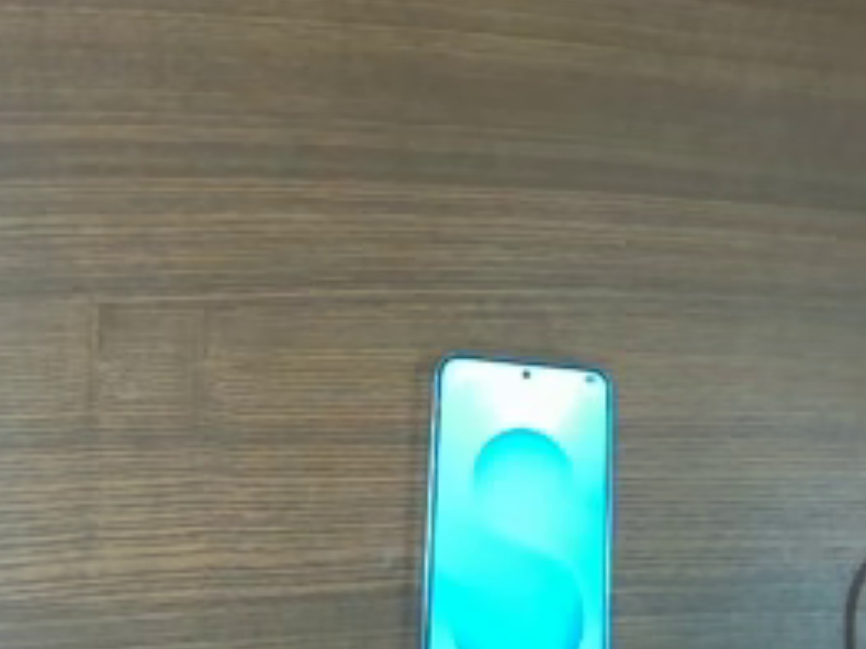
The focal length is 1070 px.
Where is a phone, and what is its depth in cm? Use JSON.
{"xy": [521, 426], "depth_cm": 40.3}
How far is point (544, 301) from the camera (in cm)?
42.4
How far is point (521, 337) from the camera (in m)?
0.419
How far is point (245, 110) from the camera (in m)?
0.406
